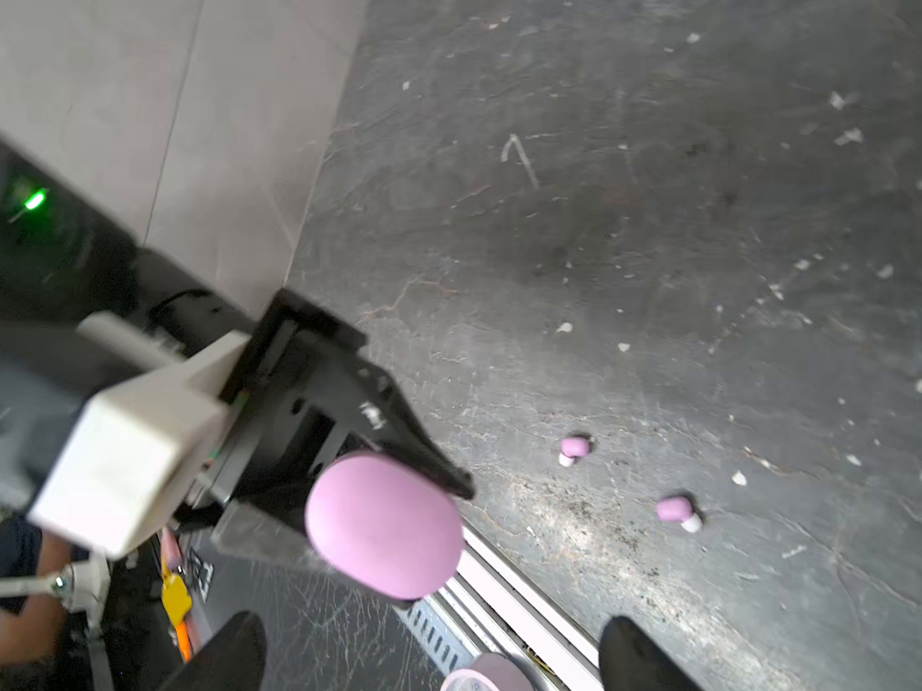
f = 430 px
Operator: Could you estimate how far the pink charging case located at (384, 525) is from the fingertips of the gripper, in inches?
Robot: 2.3
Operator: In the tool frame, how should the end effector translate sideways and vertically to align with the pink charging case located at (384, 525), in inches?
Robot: left by 0.6, down by 0.8
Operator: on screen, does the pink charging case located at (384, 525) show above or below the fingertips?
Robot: above
